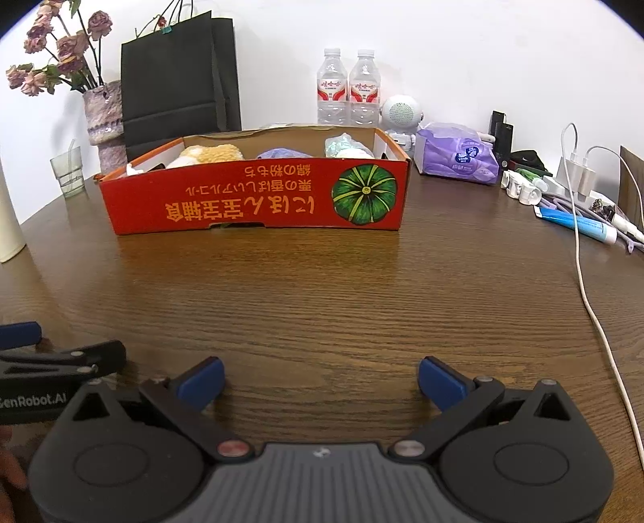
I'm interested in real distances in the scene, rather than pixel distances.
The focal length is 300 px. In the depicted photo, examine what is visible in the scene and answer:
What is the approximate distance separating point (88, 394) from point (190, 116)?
589 millimetres

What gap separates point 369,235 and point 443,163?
25.9 centimetres

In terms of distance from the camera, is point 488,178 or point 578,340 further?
point 488,178

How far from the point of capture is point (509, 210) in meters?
0.353

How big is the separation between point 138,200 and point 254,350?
8.72 inches

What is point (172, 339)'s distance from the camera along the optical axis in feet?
0.569

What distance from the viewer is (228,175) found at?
0.248m

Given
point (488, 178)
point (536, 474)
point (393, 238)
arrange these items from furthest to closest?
point (488, 178) > point (393, 238) > point (536, 474)

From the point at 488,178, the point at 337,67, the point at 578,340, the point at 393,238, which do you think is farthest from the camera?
the point at 337,67

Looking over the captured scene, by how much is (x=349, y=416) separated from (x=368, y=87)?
0.566m

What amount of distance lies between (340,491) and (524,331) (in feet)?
0.634

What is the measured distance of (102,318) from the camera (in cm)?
18.5

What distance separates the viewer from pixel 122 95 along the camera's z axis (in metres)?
0.444

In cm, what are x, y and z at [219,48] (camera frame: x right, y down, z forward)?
(-20.2, -47.2, 41.8)

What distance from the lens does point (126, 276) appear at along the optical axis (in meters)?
0.227

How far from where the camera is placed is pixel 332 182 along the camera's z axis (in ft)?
0.827

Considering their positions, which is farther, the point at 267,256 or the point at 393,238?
the point at 393,238

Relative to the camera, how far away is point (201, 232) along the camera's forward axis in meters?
0.286

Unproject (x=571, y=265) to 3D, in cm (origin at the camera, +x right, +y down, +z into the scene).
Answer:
(27.8, -2.7, 24.8)

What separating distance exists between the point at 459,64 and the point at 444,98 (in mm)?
93

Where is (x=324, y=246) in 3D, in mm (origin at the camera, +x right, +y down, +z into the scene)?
(2, -37, 259)

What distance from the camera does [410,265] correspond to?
238 mm

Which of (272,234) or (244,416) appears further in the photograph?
(272,234)
